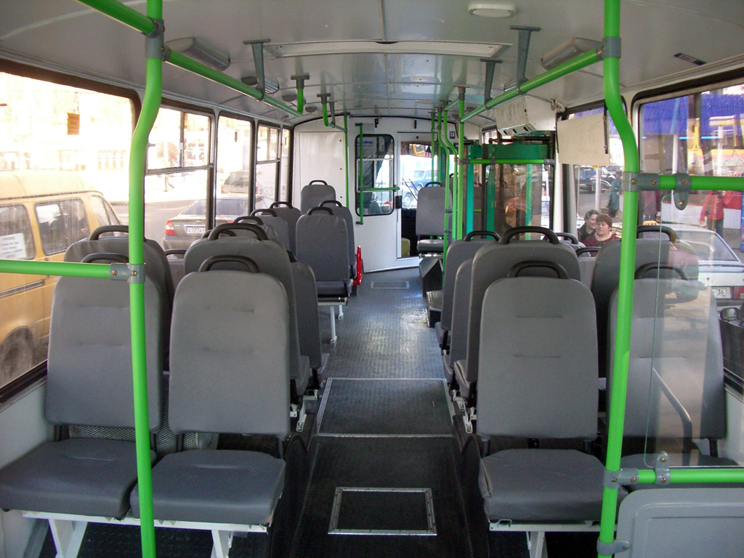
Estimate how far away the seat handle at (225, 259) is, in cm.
253.8
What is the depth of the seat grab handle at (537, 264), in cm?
261.3
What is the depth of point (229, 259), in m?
2.518
